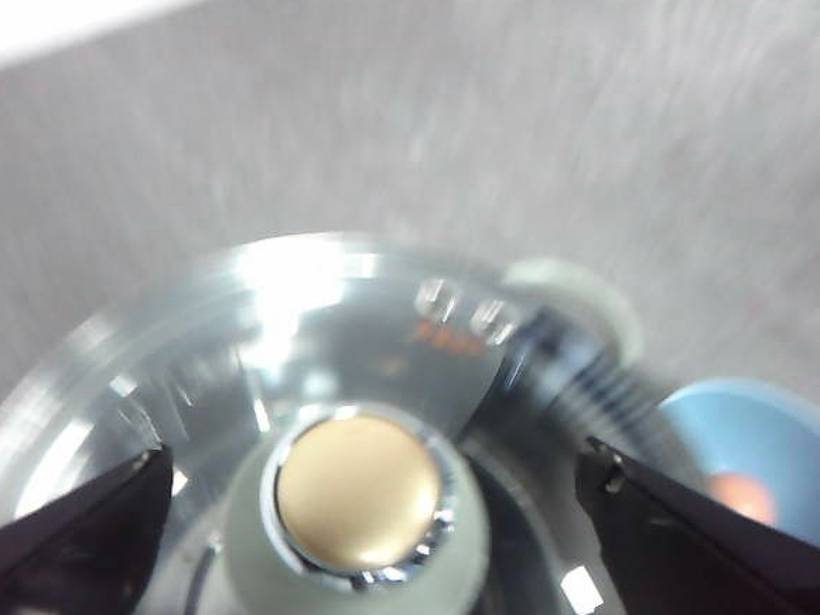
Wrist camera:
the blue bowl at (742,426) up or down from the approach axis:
down
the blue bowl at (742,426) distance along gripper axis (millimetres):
196
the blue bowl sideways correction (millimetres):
right by 198
